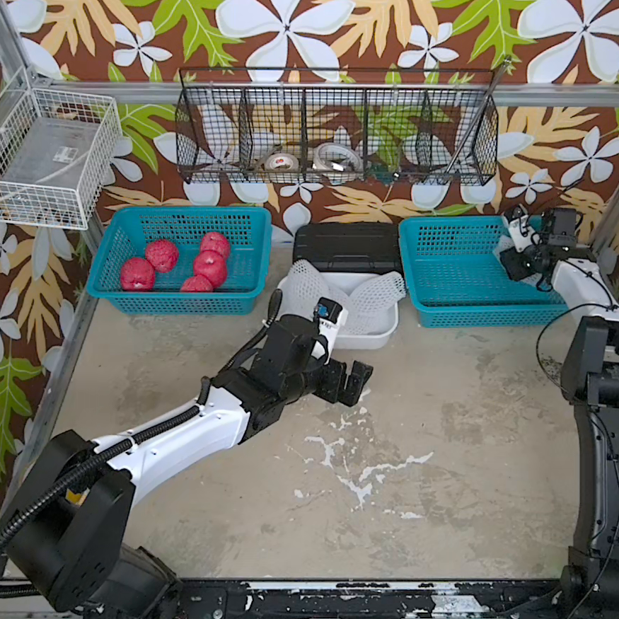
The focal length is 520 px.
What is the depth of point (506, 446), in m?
0.929
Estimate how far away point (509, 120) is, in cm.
101.6
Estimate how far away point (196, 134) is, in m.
0.997
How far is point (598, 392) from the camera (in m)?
0.713
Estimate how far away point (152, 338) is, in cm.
106.9
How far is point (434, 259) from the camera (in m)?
1.203
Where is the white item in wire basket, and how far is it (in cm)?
(325, 153), 100.8 cm
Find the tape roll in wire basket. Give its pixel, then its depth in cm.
(276, 161), 97.8 cm
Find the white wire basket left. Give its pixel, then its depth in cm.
(40, 159), 86.6 cm
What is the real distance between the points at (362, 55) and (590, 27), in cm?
38.6
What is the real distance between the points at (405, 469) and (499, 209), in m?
0.636
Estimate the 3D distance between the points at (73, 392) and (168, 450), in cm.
59.5
